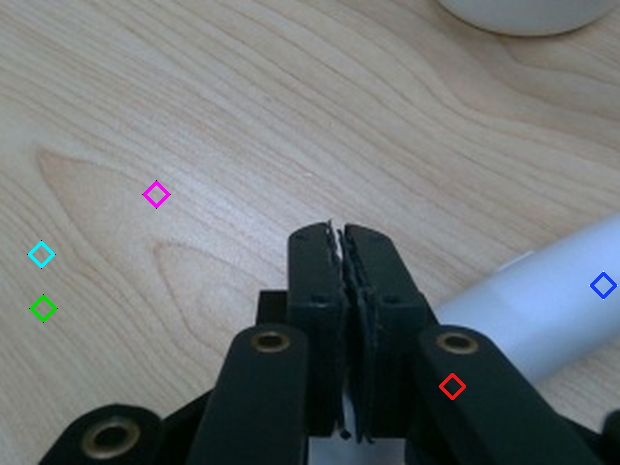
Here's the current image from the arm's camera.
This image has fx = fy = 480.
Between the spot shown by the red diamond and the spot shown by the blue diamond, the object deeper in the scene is the spot shown by the blue diamond.
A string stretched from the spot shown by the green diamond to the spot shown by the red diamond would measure 11.6 cm.
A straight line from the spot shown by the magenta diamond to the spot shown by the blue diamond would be 12.1 cm long.
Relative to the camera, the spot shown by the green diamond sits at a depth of 13.2 cm.
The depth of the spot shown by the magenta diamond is 14.5 cm.
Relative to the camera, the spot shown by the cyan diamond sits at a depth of 13.9 cm.
